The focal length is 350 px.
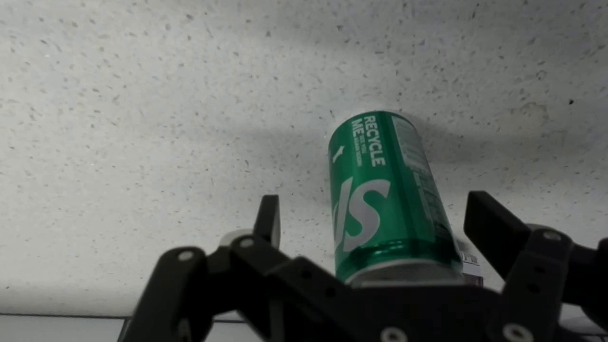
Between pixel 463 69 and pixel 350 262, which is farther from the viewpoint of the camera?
pixel 463 69

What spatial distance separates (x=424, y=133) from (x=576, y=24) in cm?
9.2

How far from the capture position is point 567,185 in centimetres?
25.5

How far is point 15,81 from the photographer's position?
19.5 cm

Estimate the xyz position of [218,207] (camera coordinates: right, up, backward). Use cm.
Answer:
(-7.0, -3.2, -27.3)

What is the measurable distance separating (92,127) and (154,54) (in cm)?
7.2

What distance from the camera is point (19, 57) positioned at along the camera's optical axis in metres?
0.185

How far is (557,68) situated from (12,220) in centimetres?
40.4

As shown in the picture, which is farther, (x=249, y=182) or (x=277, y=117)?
(x=249, y=182)

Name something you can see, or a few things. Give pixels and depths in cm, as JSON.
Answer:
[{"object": "can", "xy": [380, 180], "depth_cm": 16.6}]

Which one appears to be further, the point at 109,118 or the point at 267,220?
the point at 109,118

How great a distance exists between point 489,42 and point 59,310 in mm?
505

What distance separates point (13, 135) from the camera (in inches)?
8.76

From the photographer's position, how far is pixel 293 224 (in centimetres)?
28.9

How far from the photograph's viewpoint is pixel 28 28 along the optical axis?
17.5 cm

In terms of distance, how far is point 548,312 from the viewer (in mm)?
75

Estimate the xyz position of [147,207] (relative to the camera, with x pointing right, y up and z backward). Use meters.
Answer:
(-0.126, -0.032, -0.274)

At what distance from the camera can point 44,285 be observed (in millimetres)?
364
